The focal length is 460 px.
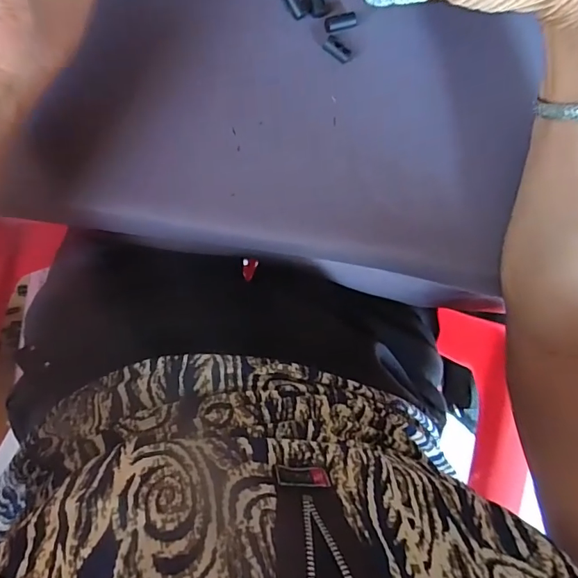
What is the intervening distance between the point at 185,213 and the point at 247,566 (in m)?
0.193

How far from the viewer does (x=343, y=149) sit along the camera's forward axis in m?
0.299

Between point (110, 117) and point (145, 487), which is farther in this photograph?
point (110, 117)

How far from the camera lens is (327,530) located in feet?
0.654

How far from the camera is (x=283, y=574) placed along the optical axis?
17.8cm

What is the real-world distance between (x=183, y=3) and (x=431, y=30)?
0.160 m

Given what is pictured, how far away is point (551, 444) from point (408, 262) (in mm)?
138

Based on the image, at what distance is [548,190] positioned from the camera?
0.284 metres

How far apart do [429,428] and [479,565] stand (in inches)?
5.75

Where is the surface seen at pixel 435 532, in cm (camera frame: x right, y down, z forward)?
(6.3, 10.7, 21.6)

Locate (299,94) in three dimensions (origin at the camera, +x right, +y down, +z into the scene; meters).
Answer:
(0.006, -0.125, 0.291)

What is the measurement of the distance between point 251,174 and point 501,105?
16.9cm

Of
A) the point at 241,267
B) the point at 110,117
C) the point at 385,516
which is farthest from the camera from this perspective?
the point at 241,267

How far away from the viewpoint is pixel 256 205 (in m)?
0.292

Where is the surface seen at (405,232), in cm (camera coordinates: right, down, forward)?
(7.6, -3.9, 31.9)

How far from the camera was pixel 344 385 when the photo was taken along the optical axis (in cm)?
28.8

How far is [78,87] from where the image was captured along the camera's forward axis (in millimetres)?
251

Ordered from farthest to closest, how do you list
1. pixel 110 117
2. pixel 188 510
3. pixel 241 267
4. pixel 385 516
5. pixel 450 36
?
pixel 241 267 > pixel 450 36 > pixel 110 117 > pixel 385 516 > pixel 188 510

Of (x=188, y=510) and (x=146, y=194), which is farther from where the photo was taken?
(x=146, y=194)

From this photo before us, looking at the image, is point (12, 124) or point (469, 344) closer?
point (12, 124)

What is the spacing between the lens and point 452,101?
1.025 ft

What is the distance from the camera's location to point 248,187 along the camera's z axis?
28.8cm

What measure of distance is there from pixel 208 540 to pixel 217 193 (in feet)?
0.628
